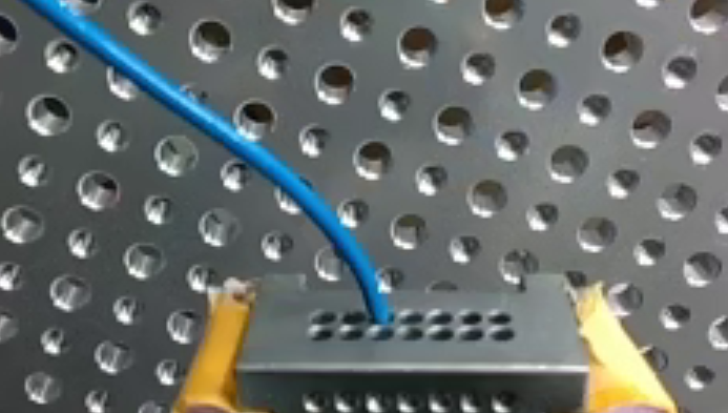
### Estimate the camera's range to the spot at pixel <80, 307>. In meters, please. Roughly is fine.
0.23 m

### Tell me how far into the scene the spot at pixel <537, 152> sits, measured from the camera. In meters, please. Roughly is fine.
0.22 m

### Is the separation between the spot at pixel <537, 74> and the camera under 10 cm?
no

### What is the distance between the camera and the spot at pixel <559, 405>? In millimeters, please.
106 mm

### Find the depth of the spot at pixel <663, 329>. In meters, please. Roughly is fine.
0.24 m

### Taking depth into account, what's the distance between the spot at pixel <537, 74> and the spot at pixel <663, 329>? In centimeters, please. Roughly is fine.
7 cm

